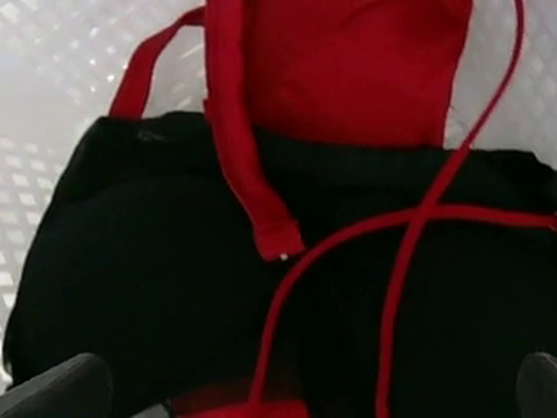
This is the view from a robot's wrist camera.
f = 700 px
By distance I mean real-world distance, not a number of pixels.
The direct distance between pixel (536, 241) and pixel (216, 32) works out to 16.1cm.
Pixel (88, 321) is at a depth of 27.4cm.
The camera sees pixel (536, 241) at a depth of 26.3cm.
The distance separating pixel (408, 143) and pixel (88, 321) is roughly 14.4cm.
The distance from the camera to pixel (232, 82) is 30.4cm.
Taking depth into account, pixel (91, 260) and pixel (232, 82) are 9.5cm apart.
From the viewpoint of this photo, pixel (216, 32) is 31.2cm away.
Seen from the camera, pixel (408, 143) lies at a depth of 27.9cm.
